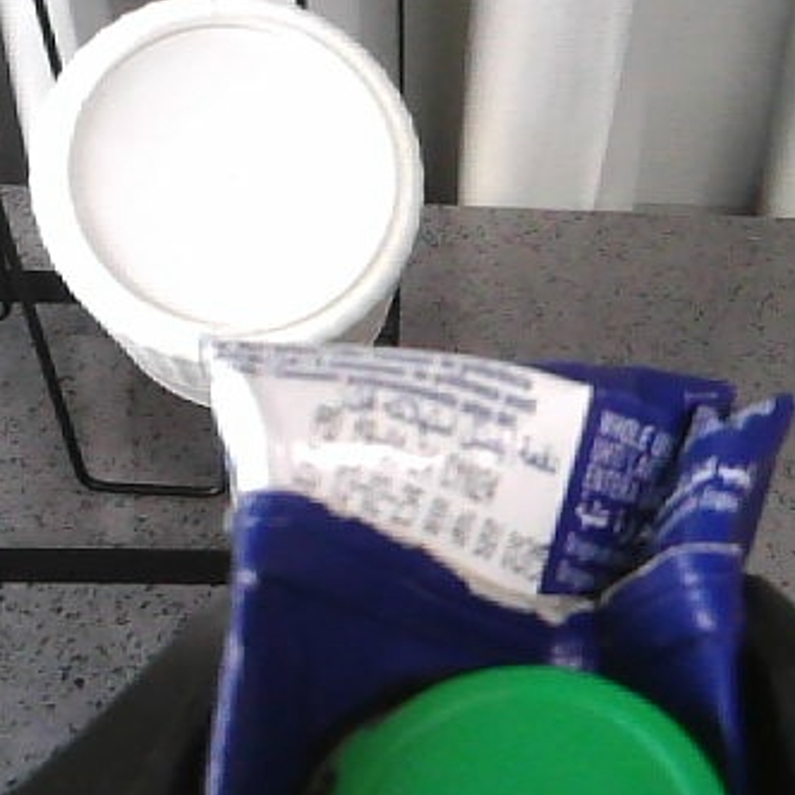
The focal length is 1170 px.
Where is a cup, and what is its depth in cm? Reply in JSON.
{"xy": [226, 159], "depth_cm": 22.8}
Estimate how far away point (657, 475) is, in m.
0.102
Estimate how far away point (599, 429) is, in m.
0.098
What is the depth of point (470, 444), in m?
0.097
